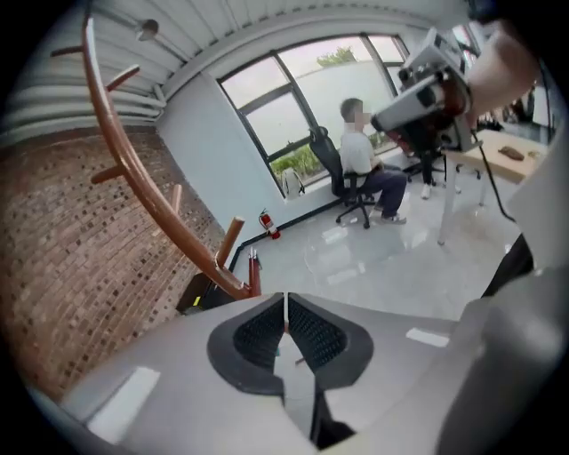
Operator: What distance is the spot at pixel column 248, row 210 from the camera at? Roughly is fine. Tell me briefly.
Robot: Roughly 201 centimetres.
Operator: Checking: how far is the spot at pixel column 170, row 169 from my camera right now? Roughly is fine. Tell me briefly.
Robot: Close to 142 centimetres.
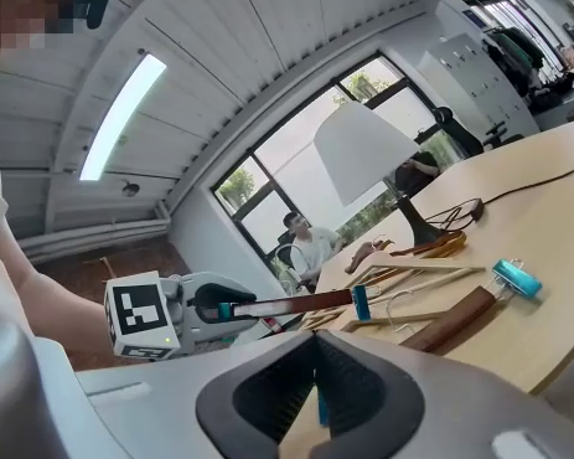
Operator: What distance is the spot at pixel column 306, row 178 from the camera at? Roughly is fine. Tell me briefly.
Robot: Roughly 260 centimetres.
Operator: Checking: how far is the spot at pixel column 417, row 94 from my camera right now? Roughly is fine. Tell me briefly.
Robot: Close to 193 centimetres.
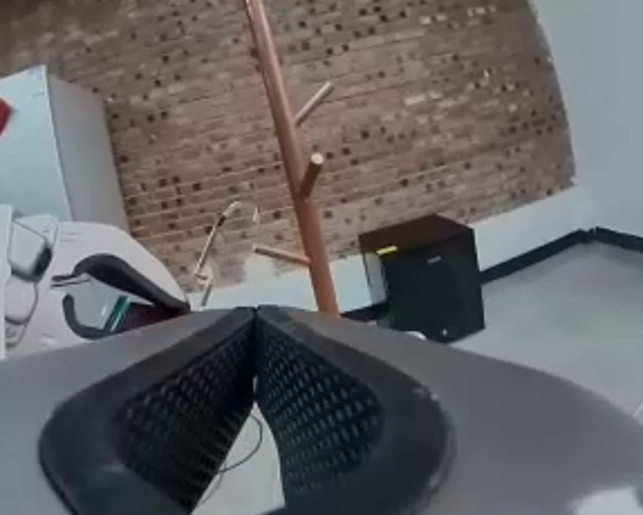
Operator: What distance is the spot at pixel column 355, row 27 from the camera at? Roughly is fine. Tell me briefly.
Robot: Roughly 145 centimetres.
Operator: Checking: how far is the spot at pixel column 545, row 162 from my camera right now? Roughly is fine. Tell me briefly.
Robot: Close to 183 centimetres.
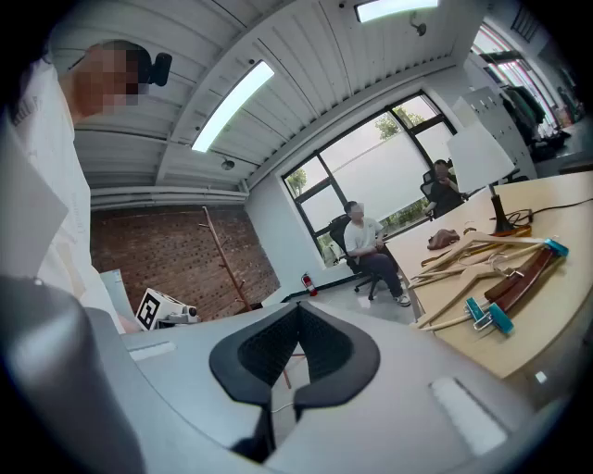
Operator: What distance is the spot at pixel column 321, row 264 from the camera at? Roughly is fine. Tell me briefly.
Robot: Roughly 267 centimetres.
Operator: Checking: how far is the spot at pixel column 420, row 217 from my camera right now? Roughly is fine. Tell me briefly.
Robot: Close to 196 centimetres.
